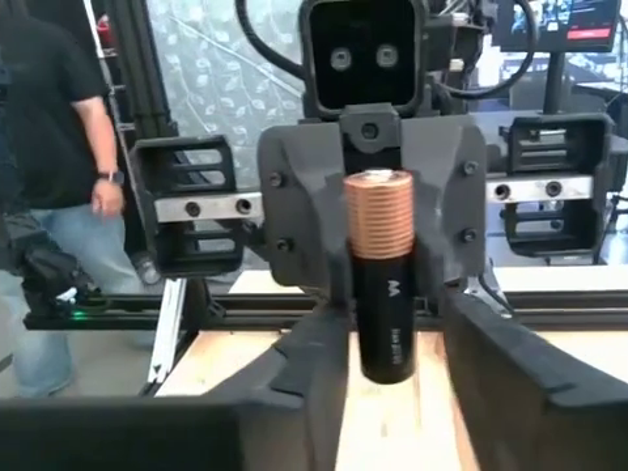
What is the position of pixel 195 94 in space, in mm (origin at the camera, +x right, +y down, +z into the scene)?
(-571, -689, 2153)

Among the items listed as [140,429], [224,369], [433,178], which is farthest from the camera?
[224,369]

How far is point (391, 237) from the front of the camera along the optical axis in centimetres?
10.1

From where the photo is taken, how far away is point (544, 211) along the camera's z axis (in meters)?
0.168

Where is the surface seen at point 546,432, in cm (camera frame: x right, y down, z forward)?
(3.2, 2.8, 5.5)

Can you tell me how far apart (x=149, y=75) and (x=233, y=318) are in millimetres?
339

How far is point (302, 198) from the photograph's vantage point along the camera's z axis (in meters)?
0.142

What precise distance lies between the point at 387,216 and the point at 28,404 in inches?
3.03

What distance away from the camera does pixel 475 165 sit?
13.9 cm

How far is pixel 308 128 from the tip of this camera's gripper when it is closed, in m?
0.073

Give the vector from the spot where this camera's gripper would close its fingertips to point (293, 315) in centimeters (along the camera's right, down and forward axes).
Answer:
(-5.1, 9.8, 51.9)

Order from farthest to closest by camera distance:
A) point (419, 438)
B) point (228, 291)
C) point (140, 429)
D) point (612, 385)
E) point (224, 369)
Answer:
point (228, 291) > point (224, 369) > point (419, 438) > point (612, 385) > point (140, 429)

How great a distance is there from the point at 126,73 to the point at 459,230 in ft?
1.581

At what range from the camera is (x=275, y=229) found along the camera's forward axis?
0.148m

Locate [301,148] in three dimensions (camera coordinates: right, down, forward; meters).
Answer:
(-0.004, -0.030, 0.146)

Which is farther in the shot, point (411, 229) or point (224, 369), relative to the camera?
point (224, 369)

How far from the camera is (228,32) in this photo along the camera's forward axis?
6.715ft

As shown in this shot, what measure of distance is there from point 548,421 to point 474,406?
0.092 feet

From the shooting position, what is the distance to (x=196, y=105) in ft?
7.120

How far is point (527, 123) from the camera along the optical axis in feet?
0.493

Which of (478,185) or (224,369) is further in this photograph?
(224,369)

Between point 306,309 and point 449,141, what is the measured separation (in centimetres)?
52.4

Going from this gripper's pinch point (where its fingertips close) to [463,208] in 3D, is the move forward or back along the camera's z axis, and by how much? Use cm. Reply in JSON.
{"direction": "forward", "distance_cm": 3.6}

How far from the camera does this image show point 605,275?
24.61 inches

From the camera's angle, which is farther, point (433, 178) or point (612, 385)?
point (433, 178)

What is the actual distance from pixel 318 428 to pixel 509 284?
65.1cm

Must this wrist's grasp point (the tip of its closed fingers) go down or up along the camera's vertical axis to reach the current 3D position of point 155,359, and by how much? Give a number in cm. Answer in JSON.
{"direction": "down", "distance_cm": 13.8}
